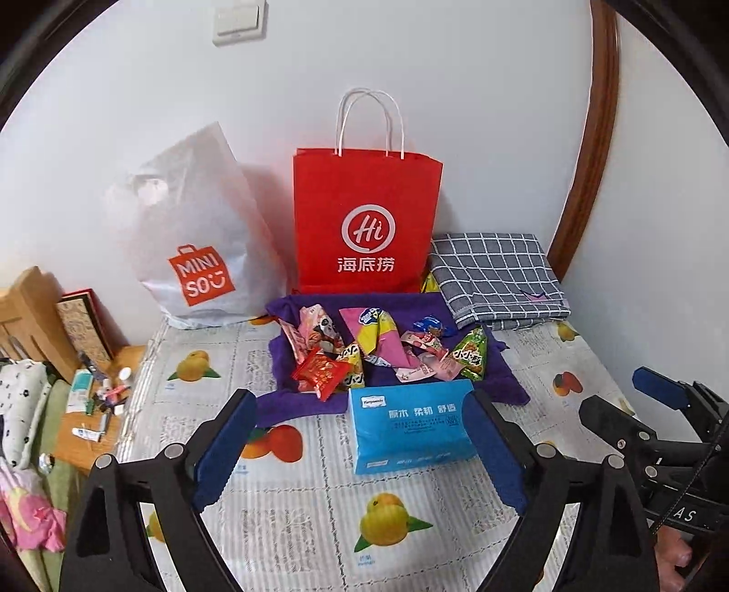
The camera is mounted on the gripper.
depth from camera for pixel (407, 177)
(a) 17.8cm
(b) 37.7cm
b
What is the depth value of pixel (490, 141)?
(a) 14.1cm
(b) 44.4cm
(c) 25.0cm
b
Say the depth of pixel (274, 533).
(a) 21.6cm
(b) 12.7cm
a
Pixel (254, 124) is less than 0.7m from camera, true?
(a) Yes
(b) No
a
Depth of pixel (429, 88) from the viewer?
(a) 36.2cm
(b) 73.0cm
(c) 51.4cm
a
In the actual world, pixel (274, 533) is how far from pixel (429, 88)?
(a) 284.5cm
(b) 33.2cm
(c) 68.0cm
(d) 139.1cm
c
